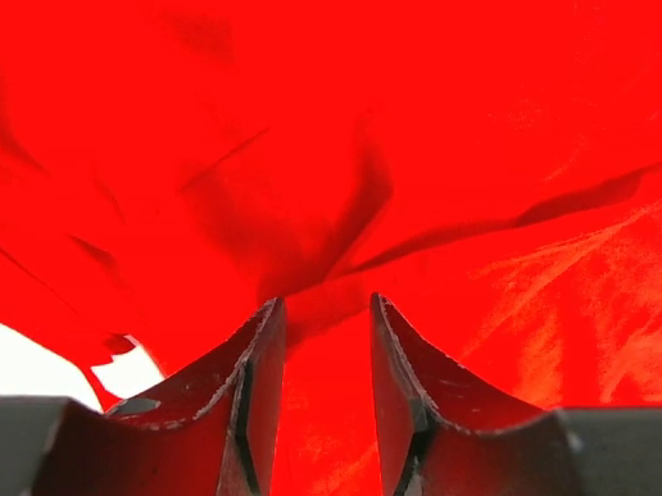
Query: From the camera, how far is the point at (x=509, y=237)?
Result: 0.17 metres
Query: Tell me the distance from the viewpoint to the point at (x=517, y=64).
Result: 0.15 metres
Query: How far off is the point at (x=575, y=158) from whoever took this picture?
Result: 0.16 metres
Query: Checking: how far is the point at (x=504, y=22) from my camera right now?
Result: 0.14 metres
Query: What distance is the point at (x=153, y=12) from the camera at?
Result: 0.13 metres
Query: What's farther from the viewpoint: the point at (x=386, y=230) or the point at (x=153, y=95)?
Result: the point at (x=386, y=230)
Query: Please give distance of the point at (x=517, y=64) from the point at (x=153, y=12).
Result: 0.10 metres
